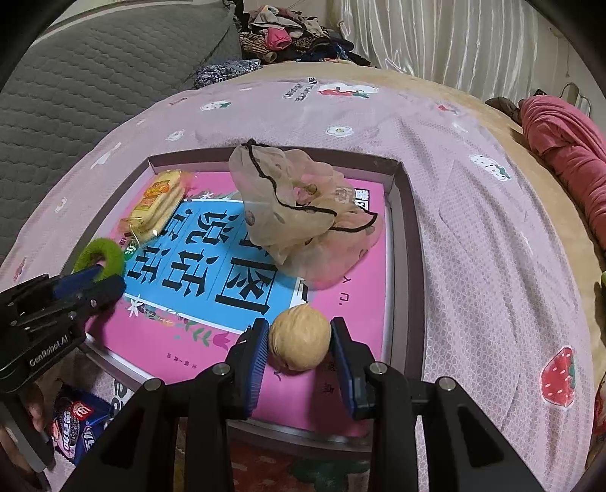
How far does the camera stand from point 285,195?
4.92 inches

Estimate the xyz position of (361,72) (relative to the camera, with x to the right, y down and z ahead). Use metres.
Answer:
(0.259, -0.817, 0.714)

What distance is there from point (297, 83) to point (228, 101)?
0.687 feet

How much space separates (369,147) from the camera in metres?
0.240

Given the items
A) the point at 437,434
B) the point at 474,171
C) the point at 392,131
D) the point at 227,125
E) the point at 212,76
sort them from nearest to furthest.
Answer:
the point at 437,434
the point at 474,171
the point at 392,131
the point at 227,125
the point at 212,76

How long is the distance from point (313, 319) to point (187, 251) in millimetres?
125

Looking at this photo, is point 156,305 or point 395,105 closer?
point 156,305

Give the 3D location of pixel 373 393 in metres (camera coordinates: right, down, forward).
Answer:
(0.024, 0.043, 0.066)

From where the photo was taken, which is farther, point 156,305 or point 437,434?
point 156,305

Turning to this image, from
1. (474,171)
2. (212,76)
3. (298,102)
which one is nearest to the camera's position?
(474,171)

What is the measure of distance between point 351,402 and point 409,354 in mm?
62

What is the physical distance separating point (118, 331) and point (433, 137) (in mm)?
439

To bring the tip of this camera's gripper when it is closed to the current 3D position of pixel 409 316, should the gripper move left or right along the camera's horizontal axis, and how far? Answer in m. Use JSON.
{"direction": "right", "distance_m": 0.062}

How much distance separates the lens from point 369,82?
57.3cm

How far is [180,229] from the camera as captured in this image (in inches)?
7.47

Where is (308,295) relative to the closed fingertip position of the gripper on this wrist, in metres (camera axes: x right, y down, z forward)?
(0.004, -0.017, 0.020)

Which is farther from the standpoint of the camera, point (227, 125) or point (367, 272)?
point (227, 125)

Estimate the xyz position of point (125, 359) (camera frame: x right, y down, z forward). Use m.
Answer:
(-0.129, 0.070, 0.124)

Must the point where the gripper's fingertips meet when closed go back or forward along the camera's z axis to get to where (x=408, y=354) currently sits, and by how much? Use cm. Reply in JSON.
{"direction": "back", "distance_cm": 2.0}

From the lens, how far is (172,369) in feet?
0.401

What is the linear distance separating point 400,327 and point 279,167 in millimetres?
120

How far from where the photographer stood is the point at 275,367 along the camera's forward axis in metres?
0.123

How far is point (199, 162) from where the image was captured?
0.233 m

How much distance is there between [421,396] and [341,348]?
3.8 centimetres

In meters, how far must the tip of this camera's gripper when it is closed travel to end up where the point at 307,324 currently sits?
0.023

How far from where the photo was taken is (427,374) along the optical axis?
112mm

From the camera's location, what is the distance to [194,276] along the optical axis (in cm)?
16.1
